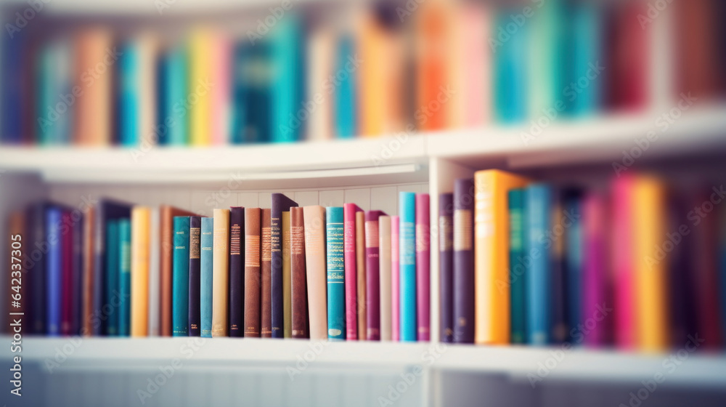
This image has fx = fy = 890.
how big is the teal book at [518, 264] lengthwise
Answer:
0.21m
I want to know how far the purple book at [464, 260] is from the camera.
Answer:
1.25m
